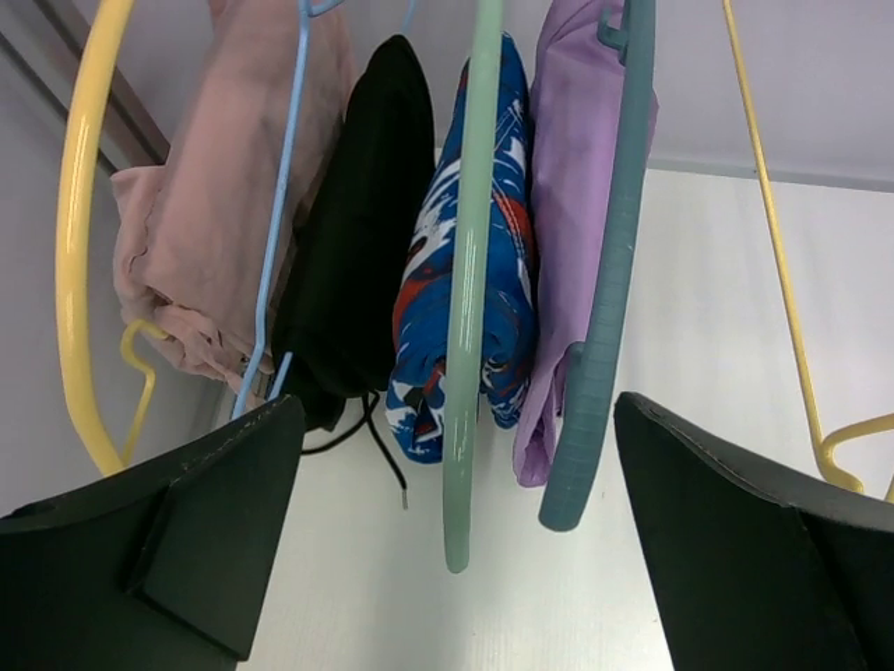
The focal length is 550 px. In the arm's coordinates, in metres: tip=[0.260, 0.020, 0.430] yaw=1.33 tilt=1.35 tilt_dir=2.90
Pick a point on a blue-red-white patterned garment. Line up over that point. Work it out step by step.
Blue-red-white patterned garment: pixel (414, 401)
Going straight down, the gripper lands at: (455, 559)
Offset right in the image ~ -0.028 m
Offset up in the image ~ 0.075 m
Image right, in the arm's axes = (cos(yaw), sin(yaw)) = (cos(1.33), sin(1.33)) = (0.238, 0.971)
Image up, in the arm's axes = (-sin(yaw), cos(yaw)) = (-0.971, 0.238)
Move = offset right * image right + offset up * image up = -0.028 * (0.238, 0.971) + 0.075 * (-0.971, 0.238) = (-0.079, -0.009) m
Goal = tip + move = (0.260, 0.020) + (-0.079, -0.009) = (0.181, 0.011) m
Distance to move = sqrt((-0.079)**2 + (-0.009)**2) = 0.080 m
Lined up before the move (within 0.02 m)? 0.080 >= 0.02, so no
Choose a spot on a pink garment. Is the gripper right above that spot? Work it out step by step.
Pink garment: pixel (193, 213)
Going straight down, the gripper lands at: (455, 559)
Offset right in the image ~ -0.150 m
Offset up in the image ~ 0.151 m
Image right, in the arm's axes = (cos(yaw), sin(yaw)) = (cos(1.33), sin(1.33)) = (0.238, 0.971)
Image up, in the arm's axes = (-sin(yaw), cos(yaw)) = (-0.971, 0.238)
Move = offset right * image right + offset up * image up = -0.150 * (0.238, 0.971) + 0.151 * (-0.971, 0.238) = (-0.182, -0.110) m
Goal = tip + move = (0.260, 0.020) + (-0.182, -0.110) = (0.078, -0.090) m
Distance to move = sqrt((-0.182)**2 + (-0.110)**2) = 0.213 m
Lined up (within 0.02 m)? 0.213 >= 0.02, so no
